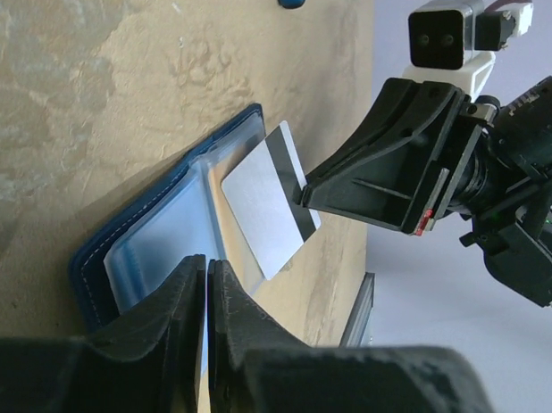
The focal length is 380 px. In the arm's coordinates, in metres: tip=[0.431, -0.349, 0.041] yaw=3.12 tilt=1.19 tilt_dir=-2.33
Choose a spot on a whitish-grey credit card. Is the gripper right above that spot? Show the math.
Whitish-grey credit card: pixel (262, 185)
Spot straight below the gripper: (152, 256)
Offset right in the image ~ 0.076 m
Offset up in the image ~ 0.028 m
Image right, in the arm's axes = (cos(yaw), sin(yaw)) = (cos(3.12), sin(3.12)) = (-1.000, 0.022)
Image up, in the arm's axes = (-sin(yaw), cos(yaw)) = (-0.022, -1.000)
Move = offset right * image right + offset up * image up = 0.076 * (-1.000, 0.022) + 0.028 * (-0.022, -1.000) = (-0.077, -0.026) m
Target = tip + move = (0.431, -0.349) + (-0.077, -0.026) = (0.354, -0.375) m
Distance to move = sqrt((-0.077)**2 + (-0.026)**2) = 0.081 m
Lined up (within 0.02 m)? 0.081 >= 0.02, so no
